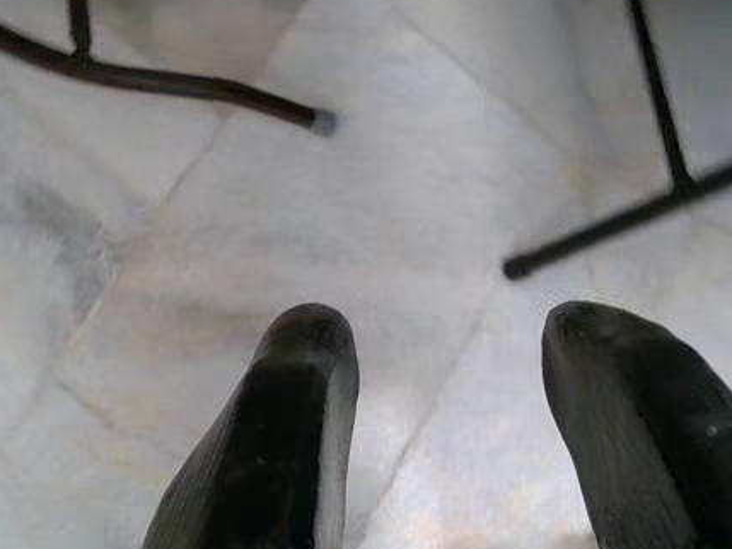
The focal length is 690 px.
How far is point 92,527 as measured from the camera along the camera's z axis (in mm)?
608

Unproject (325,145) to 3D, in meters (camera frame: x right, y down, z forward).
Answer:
(-0.042, -0.134, 0.712)

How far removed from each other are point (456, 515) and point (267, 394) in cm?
59.0

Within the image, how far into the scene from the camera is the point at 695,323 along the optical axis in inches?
26.33

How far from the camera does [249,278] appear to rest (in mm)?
670

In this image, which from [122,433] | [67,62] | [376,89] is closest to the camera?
[67,62]

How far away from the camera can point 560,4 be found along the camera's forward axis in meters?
0.81

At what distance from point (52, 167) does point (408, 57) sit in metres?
0.40

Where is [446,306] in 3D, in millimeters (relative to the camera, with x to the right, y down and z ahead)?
(79, 31, 666)

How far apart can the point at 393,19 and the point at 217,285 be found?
0.37 meters

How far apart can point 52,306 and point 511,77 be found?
54.1 cm

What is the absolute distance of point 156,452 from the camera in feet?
2.05

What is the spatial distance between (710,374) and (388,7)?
783 mm

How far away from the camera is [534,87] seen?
0.76 m

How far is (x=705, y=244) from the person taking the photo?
695mm

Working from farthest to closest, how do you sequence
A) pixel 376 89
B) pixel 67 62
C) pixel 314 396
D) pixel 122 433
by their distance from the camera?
pixel 376 89 → pixel 122 433 → pixel 67 62 → pixel 314 396

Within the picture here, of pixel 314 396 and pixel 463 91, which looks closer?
pixel 314 396

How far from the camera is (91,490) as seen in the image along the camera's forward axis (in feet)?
2.02

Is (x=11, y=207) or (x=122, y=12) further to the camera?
(x=122, y=12)

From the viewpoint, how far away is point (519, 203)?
699 mm

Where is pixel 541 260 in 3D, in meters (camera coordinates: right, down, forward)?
(0.166, -0.014, 0.638)

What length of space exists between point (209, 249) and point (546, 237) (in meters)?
0.34

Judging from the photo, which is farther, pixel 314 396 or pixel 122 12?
pixel 122 12
